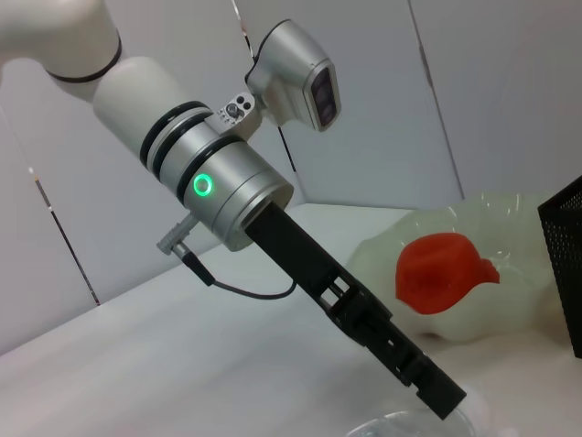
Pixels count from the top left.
Q: am i right that the surface at x=305, y=423 is further from camera than the surface at x=146, y=304
A: no
Q: Please tell me whether the surface at x=48, y=300 or the surface at x=197, y=309 is farther from the camera.
A: surface at x=48, y=300
Q: I need to know which is nearer the camera, the surface at x=553, y=245 or the surface at x=51, y=147.
A: surface at x=553, y=245
Q: What is the distance between the camera and the surface at x=95, y=234 in inches? Digits only.
A: 34.1
Q: Tell me how far it is between the surface at x=51, y=147 and the surface at x=553, y=245. Report lengths in inches. Digits only.
A: 28.0
